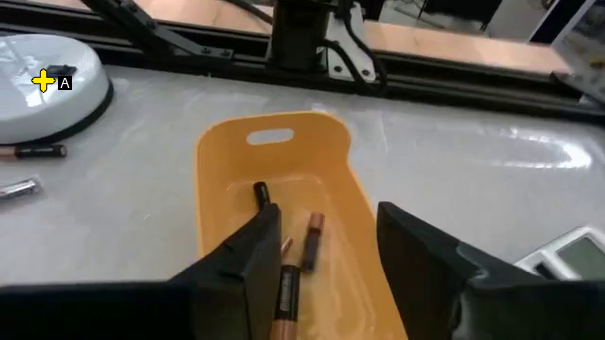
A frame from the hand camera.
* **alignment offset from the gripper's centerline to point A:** 219 millimetres to the left; 36 millimetres up
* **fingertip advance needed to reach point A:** 160 millimetres
